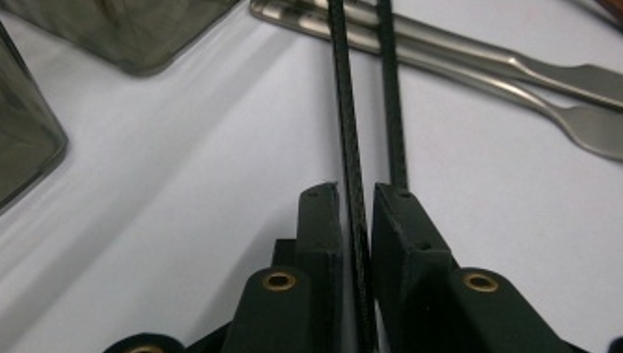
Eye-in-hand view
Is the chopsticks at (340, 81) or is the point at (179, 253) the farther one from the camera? chopsticks at (340, 81)
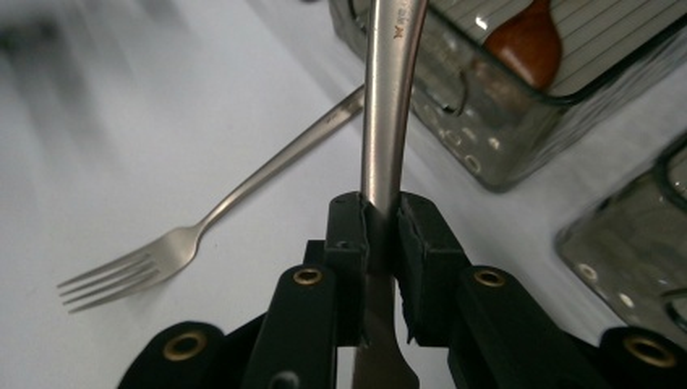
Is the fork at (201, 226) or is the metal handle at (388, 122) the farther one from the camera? fork
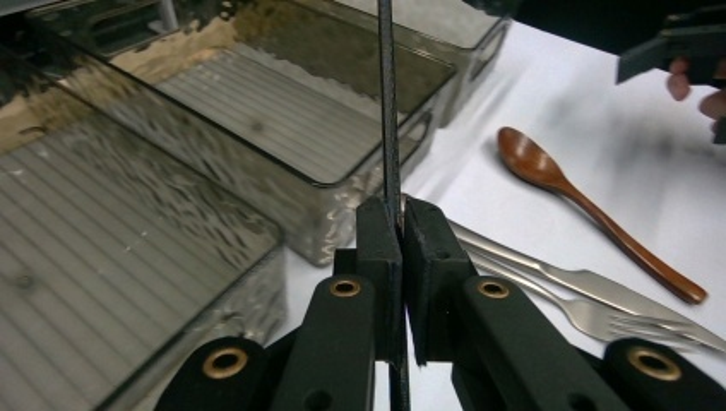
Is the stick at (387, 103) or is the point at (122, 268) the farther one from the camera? point at (122, 268)
